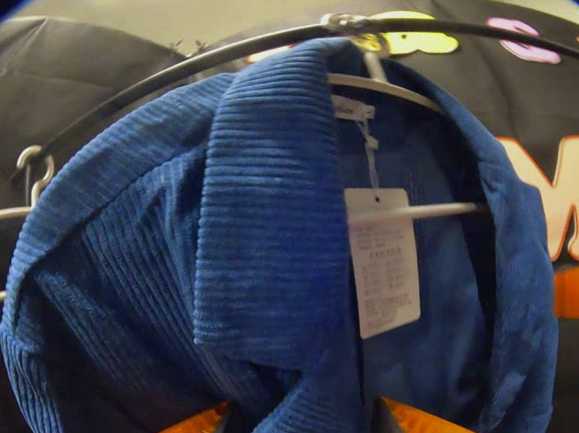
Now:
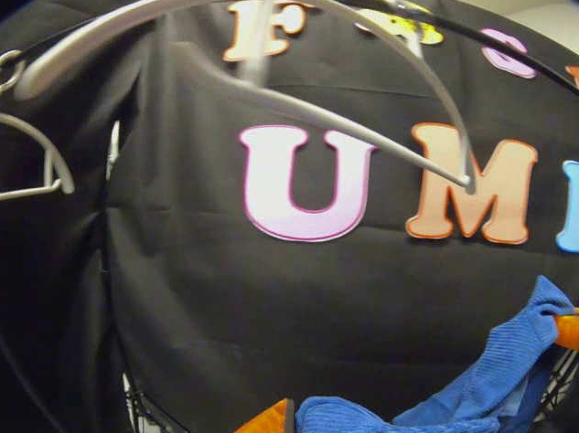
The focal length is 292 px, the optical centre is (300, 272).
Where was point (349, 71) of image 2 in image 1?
hidden
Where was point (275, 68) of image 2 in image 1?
hidden
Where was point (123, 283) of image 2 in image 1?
hidden
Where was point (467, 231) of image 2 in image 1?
[553, 254]
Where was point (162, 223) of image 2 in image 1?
hidden
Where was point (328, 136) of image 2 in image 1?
hidden
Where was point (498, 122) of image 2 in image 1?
[551, 121]
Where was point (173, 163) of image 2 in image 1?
hidden
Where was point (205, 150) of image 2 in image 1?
hidden
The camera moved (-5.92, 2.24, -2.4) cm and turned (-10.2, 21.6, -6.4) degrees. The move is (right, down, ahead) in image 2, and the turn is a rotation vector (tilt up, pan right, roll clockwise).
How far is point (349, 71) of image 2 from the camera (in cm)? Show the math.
In image 1: hidden, so can't triangulate
Depth ≈ 51.4 cm
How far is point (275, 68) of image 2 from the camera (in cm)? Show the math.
In image 1: hidden, so can't triangulate
Depth ≈ 53.5 cm
